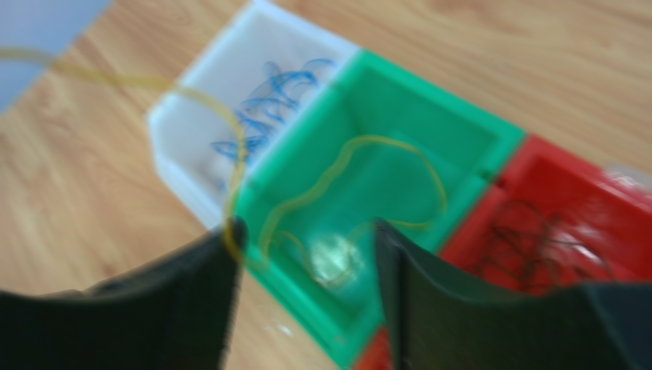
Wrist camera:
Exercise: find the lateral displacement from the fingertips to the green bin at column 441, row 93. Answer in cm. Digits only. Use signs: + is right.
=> 8.0
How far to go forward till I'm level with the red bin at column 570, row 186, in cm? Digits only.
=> 3.4
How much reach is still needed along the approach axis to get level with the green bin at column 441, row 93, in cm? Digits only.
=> 9.6
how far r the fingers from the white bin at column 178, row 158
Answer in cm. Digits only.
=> 21.1
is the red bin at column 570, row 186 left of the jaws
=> No
